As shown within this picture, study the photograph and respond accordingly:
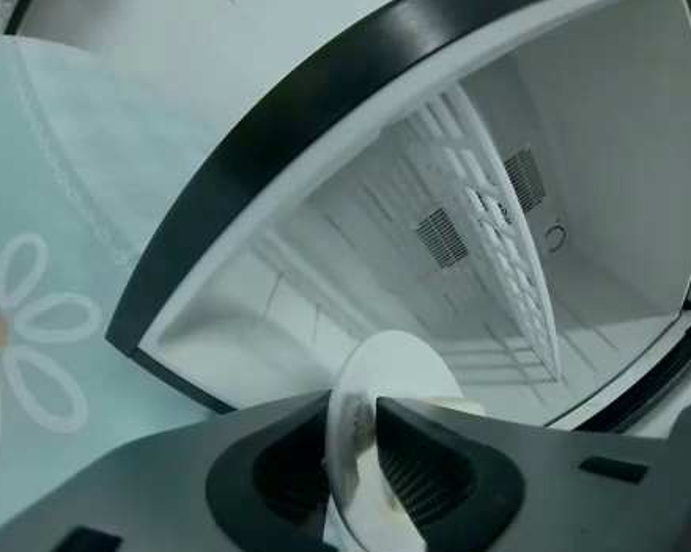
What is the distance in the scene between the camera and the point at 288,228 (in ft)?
0.964

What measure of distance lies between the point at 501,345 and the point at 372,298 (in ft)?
0.708

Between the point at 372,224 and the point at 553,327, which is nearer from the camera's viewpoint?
the point at 553,327

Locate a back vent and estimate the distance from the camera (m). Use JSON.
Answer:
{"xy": [444, 238], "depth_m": 0.303}

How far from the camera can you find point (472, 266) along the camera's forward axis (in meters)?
0.325

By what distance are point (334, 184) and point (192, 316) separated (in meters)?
0.202

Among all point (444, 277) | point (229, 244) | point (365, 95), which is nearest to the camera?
point (365, 95)

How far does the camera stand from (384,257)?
0.317 m

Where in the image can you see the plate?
[397,370]

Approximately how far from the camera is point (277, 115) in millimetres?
60

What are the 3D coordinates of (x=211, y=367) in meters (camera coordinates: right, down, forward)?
(-0.090, 0.061, 0.145)

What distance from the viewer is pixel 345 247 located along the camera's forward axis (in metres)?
0.309

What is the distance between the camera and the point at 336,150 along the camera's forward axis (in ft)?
0.215

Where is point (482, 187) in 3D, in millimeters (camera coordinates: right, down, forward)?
(90, -59, 137)

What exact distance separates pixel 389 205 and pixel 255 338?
0.209 meters

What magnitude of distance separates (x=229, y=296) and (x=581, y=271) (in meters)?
0.473

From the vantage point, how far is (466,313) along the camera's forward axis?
370 mm

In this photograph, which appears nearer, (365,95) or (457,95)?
(365,95)

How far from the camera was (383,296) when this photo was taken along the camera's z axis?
351 millimetres
